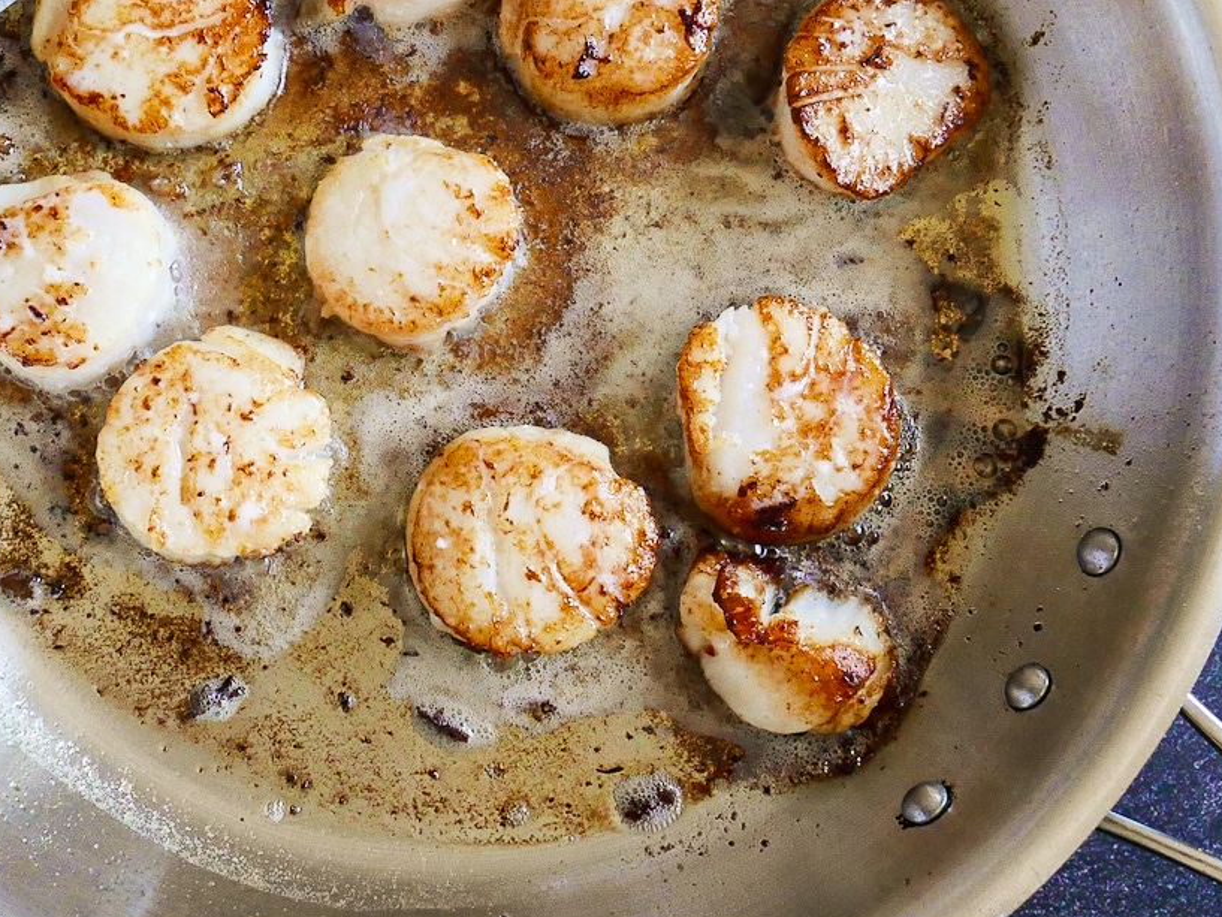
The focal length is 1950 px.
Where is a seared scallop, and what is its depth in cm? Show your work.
Location: (528, 539)
Endpoints: (406, 530), (657, 548)
Span in the image = sqrt((657 - 406)^2 + (548 - 530)^2) = 252 px
Actual span ≈ 4.7 cm
Depth = focal length * actual span / span in the image = 1950 * 4.7 / 252 = 36.4 cm
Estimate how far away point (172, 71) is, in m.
0.37
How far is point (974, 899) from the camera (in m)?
0.35
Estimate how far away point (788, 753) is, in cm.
37.8
